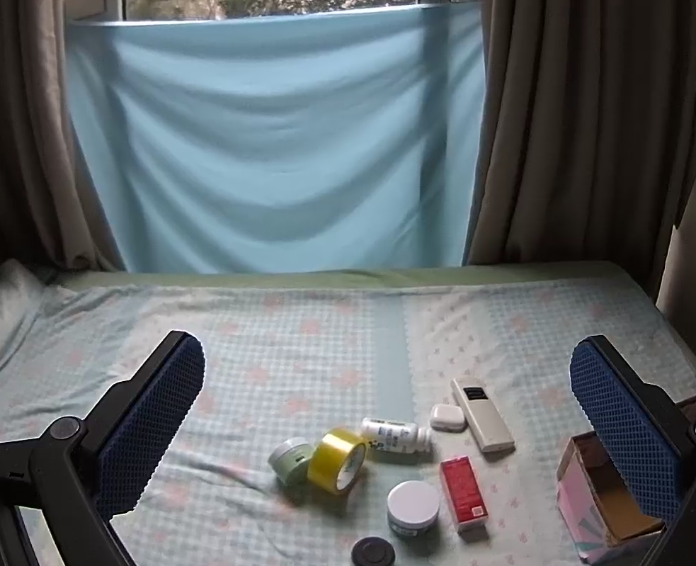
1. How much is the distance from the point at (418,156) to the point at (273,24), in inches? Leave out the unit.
20.7
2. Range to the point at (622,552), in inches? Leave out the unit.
15.7
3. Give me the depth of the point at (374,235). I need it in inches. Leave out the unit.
49.8
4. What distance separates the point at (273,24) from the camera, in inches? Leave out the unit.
37.7
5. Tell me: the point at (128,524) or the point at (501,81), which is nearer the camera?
point at (128,524)
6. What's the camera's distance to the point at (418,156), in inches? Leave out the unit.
44.6
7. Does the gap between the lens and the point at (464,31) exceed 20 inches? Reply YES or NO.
YES
